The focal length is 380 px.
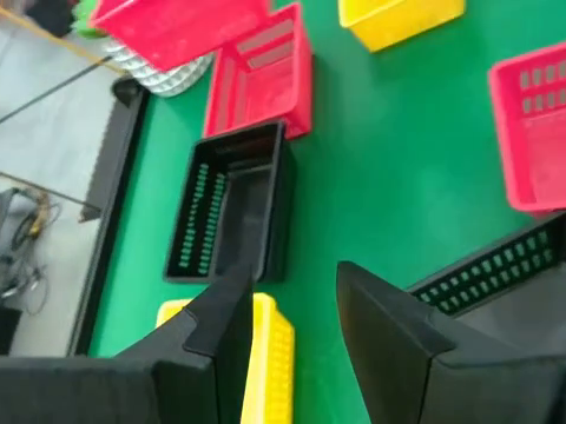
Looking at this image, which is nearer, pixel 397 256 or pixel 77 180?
pixel 397 256

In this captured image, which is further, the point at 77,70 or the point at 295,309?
the point at 77,70

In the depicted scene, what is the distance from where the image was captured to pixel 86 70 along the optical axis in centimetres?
299.2

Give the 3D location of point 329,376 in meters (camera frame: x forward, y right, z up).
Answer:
(0.300, 0.036, -0.129)

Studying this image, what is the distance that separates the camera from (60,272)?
209.0 cm

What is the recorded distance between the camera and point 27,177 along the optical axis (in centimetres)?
275.8

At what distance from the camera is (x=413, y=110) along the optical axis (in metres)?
0.363

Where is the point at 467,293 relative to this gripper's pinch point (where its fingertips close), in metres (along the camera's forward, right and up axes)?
(0.148, 0.118, -0.034)

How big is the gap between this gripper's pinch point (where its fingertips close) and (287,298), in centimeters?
24.4

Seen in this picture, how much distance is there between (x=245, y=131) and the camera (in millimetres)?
377

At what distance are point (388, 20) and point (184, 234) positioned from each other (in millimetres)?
285

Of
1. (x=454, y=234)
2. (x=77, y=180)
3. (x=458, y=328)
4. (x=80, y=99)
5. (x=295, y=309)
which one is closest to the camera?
(x=458, y=328)

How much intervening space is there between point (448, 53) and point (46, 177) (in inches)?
113.50

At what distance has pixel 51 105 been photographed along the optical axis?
309.6cm

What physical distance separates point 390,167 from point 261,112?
18.5 centimetres

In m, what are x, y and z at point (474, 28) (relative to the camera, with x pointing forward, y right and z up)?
(0.366, 0.178, 0.171)

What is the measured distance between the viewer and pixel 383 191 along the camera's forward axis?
343 millimetres

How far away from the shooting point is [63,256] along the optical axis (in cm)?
214.5

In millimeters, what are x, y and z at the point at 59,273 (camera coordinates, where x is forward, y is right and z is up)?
(2092, -1279, -354)

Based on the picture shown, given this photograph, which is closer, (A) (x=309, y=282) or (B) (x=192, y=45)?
(B) (x=192, y=45)

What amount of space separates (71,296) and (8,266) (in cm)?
75.3

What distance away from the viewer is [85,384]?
34 mm

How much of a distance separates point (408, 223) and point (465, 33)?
19.6cm

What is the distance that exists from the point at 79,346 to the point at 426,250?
1.351 ft

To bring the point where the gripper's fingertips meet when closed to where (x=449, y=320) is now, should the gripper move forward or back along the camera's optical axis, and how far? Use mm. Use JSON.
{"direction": "back", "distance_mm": 39}

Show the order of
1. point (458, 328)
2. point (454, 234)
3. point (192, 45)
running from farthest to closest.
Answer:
point (454, 234), point (192, 45), point (458, 328)

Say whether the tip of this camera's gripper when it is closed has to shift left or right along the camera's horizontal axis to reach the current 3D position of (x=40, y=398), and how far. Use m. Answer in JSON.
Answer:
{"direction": "left", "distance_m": 0.026}
